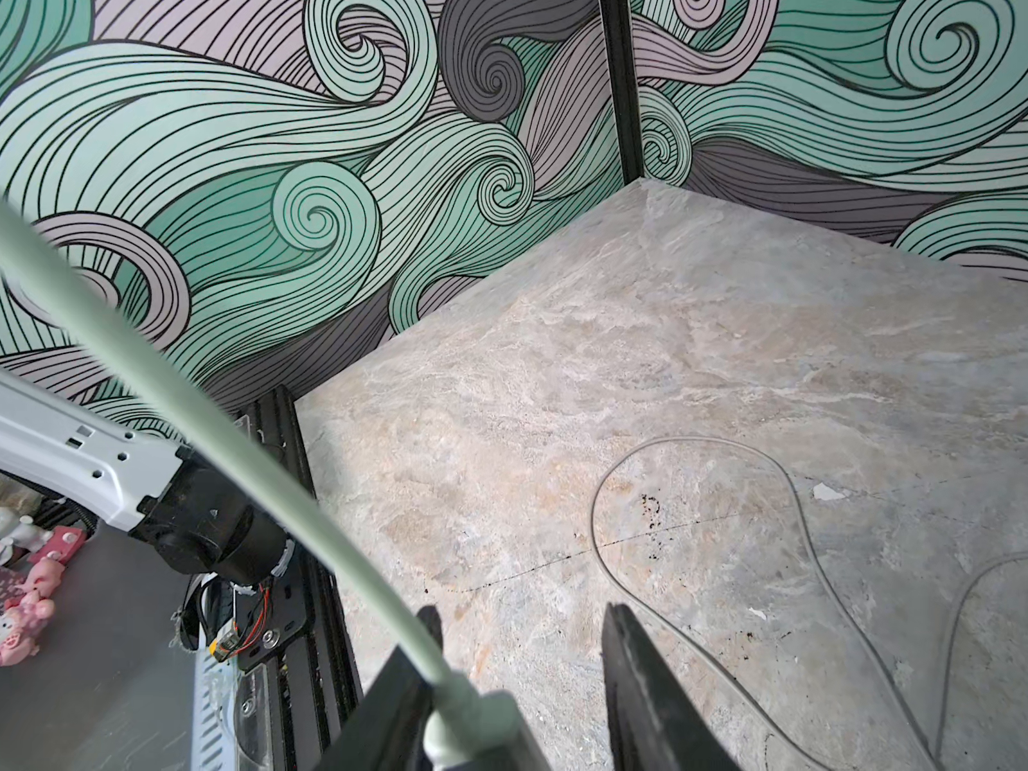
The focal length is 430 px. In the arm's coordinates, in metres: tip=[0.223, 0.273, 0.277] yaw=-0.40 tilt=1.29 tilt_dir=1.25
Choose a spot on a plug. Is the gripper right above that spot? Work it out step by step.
Plug: pixel (468, 720)
Where the gripper would land: below the image
Offset right in the image: about -0.006 m
Offset up in the image: about -0.018 m (measured parallel to the ground, though from here the point appears above the landing spot)
Image right, in the arm's axes = (cos(yaw), sin(yaw)) = (cos(-0.40), sin(-0.40)) = (0.921, -0.389)
Image up, in the arm's axes = (-sin(yaw), cos(yaw)) = (0.389, 0.921)
Move = offset right * image right + offset up * image up = -0.006 * (0.921, -0.389) + (-0.018) * (0.389, 0.921) = (-0.013, -0.014) m
Target = tip + move = (0.223, 0.273) + (-0.013, -0.014) = (0.210, 0.259) m
Distance to move = sqrt((-0.013)^2 + (-0.014)^2) = 0.019 m
Lined up (within 0.02 m)? 0.019 < 0.02, so yes
